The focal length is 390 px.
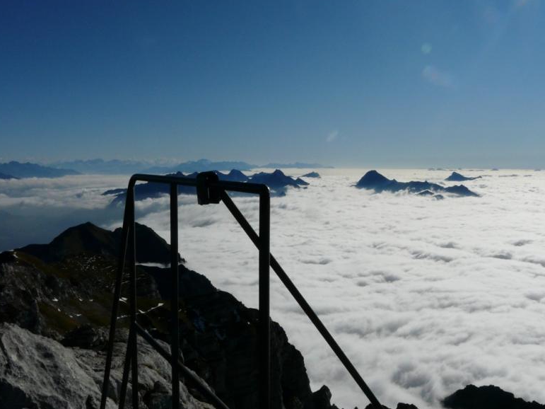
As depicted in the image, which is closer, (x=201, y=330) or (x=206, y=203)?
(x=206, y=203)

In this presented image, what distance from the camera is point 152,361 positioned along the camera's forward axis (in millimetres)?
18245

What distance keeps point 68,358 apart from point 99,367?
274cm

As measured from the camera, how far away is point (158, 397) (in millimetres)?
14049

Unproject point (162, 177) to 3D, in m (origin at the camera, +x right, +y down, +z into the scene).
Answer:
(-1.59, -0.40, 5.73)

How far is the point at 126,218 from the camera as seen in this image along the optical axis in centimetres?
644

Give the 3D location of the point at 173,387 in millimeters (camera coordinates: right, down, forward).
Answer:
(-1455, 2698, 5854)

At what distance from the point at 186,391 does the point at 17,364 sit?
339 inches

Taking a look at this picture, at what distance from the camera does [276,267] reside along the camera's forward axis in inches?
168

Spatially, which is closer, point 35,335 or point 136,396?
point 136,396

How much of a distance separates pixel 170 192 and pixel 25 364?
743cm

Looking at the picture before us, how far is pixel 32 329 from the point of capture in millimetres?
62040

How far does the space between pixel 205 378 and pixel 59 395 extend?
41794mm

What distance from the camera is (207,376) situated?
169 ft

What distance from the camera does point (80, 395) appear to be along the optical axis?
10.1 m

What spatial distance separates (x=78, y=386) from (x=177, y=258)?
734cm

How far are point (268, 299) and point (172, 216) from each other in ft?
7.04

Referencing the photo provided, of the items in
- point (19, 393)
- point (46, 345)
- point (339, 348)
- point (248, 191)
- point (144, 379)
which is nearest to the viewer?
point (248, 191)

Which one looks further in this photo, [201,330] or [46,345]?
[201,330]

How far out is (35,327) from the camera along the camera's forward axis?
69.0 metres

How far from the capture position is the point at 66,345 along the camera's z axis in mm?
19220

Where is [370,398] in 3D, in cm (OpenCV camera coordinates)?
(125, 245, 493)

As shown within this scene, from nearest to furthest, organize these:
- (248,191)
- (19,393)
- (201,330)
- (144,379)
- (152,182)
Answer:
(248,191) → (152,182) → (19,393) → (144,379) → (201,330)
